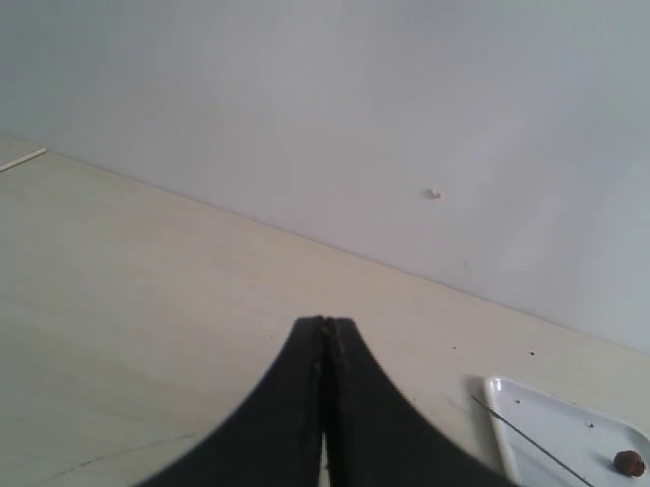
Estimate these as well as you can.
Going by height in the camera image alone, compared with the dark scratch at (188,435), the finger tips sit higher.
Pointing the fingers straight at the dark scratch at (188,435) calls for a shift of 0.10 m to the left and 0.19 m down.
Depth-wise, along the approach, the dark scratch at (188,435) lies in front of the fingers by 0.18 m.
